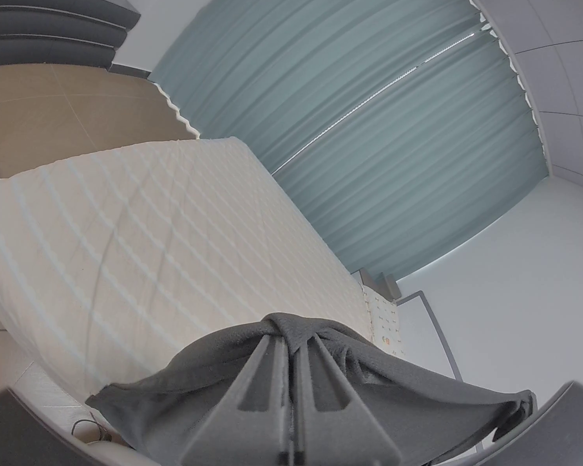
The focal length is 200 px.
Q1. Next, the distance between the spot at (311,212) and the spot at (121,326).
(A) 298.1 cm
(B) 95.7 cm
(C) 526.0 cm
(D) 168.9 cm
A1. D

Q2. How far apart are the spot at (463,111) and the spot at (119,260) in real space, point to point?
(A) 118.5 cm
(B) 229.7 cm
A2. B

Q3. What's the extra depth of the spot at (463,111) beyond the spot at (121,326)?
(A) 142.1 cm
(B) 93.4 cm
A3. B

Q4. Is the spot at (226,142) or the spot at (287,297) the nearer one?
(A) the spot at (287,297)
(B) the spot at (226,142)
A4. A

Q5. If I drew a straight line from the spot at (389,255) to the spot at (226,142), how long would it be?
(A) 180.1 cm
(B) 345.4 cm
A5. A

Q6. Camera-to-spot at (389,255) range?
(A) 195.8 cm
(B) 92.8 cm
(C) 20.9 cm
(D) 44.0 cm
A6. A

Q7. what depth is the spot at (119,260) at
(A) 35.3 cm
(B) 111.3 cm
(C) 62.7 cm
A7. A

Q8. What's the camera depth reading for the spot at (311,212)?
(A) 186.4 cm
(B) 370.3 cm
A8. A

